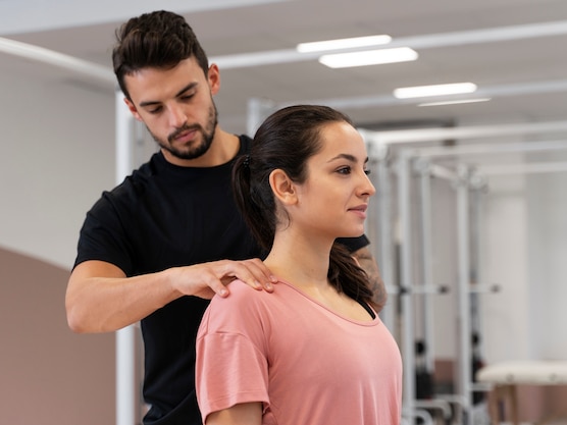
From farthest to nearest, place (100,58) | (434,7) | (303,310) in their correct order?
(100,58) → (434,7) → (303,310)

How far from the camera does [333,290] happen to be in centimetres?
136

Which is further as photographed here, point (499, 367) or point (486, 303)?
point (486, 303)

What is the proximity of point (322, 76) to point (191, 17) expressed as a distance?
182 centimetres

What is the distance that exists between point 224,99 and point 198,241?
5084 millimetres

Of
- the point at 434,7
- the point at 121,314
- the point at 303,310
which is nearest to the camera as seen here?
the point at 303,310

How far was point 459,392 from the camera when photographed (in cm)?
680

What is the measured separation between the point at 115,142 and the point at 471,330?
186 inches

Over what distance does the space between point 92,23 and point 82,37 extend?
268 millimetres

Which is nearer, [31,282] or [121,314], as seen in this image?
[121,314]

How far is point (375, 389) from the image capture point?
4.04 ft

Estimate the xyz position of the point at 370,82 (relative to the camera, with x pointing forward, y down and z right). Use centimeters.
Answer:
(600, -81, 54)

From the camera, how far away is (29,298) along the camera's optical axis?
7.06 feet

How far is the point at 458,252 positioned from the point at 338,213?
201 inches

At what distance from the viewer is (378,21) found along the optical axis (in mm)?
4639

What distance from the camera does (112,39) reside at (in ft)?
14.8

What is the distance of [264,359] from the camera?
1.18 meters

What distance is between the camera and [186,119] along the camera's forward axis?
1.62 meters

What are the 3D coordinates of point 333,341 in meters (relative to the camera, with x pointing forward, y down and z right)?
(1.20, 0.16, 0.06)

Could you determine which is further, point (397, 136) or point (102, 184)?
point (397, 136)

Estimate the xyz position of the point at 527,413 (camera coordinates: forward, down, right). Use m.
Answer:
(7.23, 1.51, 1.83)

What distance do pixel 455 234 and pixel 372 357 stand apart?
19.5 ft

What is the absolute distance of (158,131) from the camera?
166 cm
